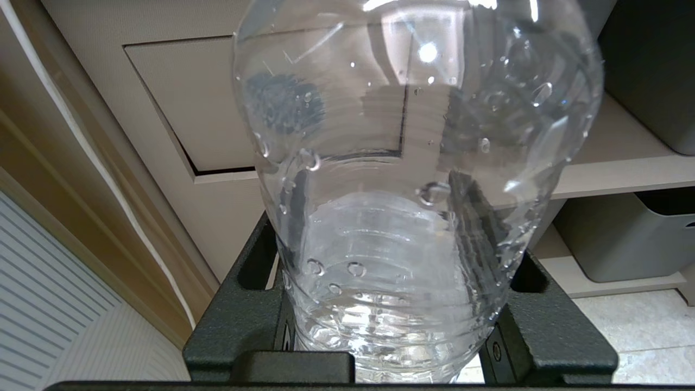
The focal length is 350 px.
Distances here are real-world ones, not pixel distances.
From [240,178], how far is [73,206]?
0.700ft

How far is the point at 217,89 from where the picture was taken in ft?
1.37

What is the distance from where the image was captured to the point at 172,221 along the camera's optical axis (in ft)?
1.83

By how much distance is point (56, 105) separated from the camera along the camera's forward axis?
0.36 m

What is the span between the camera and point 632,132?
0.72 meters

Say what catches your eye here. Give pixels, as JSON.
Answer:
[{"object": "bottle", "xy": [413, 163]}]

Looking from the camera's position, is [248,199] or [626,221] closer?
[248,199]

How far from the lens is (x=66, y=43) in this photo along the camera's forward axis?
36.5 centimetres

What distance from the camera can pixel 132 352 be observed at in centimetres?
59.2

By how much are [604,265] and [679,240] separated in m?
0.15

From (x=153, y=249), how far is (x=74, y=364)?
0.564 ft

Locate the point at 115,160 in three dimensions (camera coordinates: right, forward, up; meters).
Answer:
(-0.281, 0.428, 0.048)

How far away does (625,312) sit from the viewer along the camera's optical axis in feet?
3.03

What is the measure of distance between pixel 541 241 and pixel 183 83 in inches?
39.78

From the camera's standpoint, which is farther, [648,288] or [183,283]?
[648,288]

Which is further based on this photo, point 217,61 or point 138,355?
point 138,355

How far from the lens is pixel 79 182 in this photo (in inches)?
17.43

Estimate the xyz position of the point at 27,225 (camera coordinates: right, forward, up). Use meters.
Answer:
(-0.388, 0.429, -0.030)
